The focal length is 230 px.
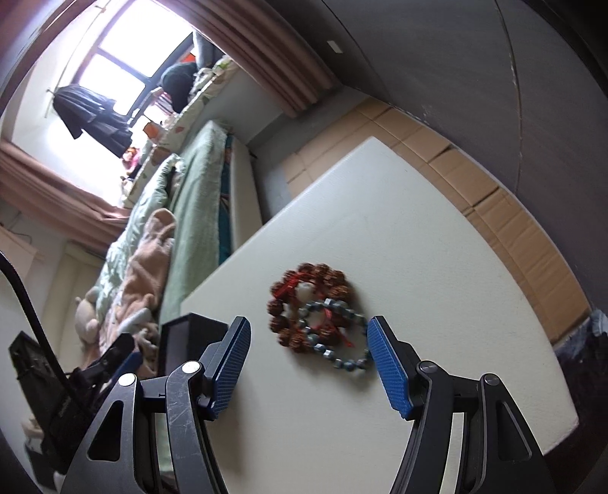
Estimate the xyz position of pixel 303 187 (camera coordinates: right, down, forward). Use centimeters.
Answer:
(-2.2, -34.5, 105.8)

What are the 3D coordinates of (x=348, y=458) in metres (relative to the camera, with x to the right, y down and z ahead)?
(0.032, 0.156, 0.136)

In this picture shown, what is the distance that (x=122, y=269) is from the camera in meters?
0.851

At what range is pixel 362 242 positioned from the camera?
0.211 m

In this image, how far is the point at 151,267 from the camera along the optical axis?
1.664ft

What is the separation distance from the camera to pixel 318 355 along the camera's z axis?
19.6cm

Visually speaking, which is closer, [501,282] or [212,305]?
[501,282]

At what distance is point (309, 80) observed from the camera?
3.905 ft

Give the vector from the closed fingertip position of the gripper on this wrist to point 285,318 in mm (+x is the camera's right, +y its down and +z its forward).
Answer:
(-23, 19, 97)

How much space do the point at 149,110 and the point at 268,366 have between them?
259.6cm

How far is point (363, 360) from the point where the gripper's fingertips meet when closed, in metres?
0.066

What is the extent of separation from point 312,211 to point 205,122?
5.093 ft

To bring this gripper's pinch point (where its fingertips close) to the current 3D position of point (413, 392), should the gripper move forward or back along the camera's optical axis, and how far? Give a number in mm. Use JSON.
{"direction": "back", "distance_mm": 64}

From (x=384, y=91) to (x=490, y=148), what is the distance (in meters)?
0.637

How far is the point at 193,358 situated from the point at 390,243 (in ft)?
0.789

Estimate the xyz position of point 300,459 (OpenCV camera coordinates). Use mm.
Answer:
(-7, 180, 156)

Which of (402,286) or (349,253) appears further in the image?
(349,253)

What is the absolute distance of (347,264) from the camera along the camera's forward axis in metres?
0.213

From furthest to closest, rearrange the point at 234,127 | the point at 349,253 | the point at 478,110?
1. the point at 234,127
2. the point at 478,110
3. the point at 349,253

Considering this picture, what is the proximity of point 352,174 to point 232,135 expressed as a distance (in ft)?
4.823

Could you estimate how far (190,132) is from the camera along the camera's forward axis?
4.339 feet

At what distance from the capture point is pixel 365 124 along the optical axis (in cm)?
96.8

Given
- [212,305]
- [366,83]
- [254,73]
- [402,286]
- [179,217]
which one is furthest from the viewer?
[254,73]

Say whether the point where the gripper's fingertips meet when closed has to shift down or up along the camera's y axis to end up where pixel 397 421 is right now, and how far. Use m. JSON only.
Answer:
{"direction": "down", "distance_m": 0.078}

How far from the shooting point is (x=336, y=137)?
3.487 feet

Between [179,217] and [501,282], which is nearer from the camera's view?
[501,282]

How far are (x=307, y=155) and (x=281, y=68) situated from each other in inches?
24.87
